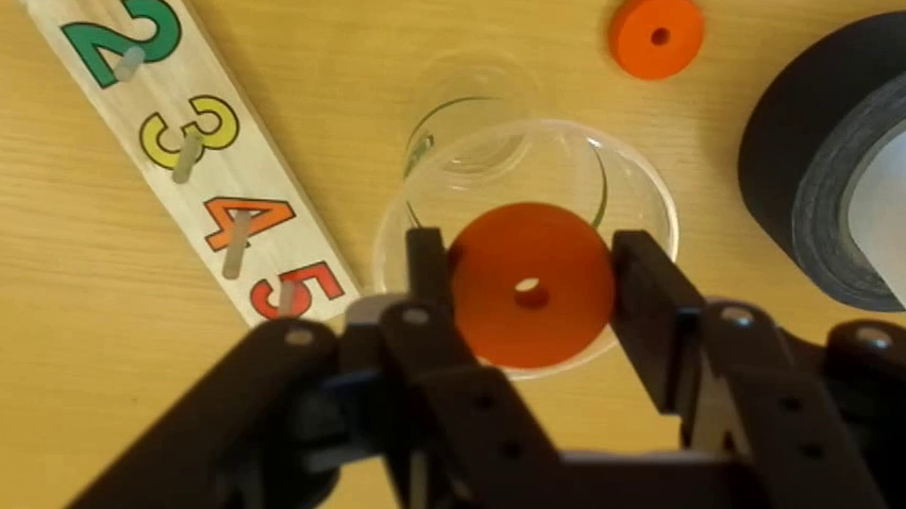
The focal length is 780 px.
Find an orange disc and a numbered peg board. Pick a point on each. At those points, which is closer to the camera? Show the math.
Orange disc: at (531, 317), depth ~ 16.6 cm
Numbered peg board: at (163, 94), depth ~ 30.8 cm
Depths: 16.6 < 30.8
Closer to the camera: orange disc
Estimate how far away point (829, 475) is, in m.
0.084
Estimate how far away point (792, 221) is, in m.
0.315
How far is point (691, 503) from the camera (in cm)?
8.9
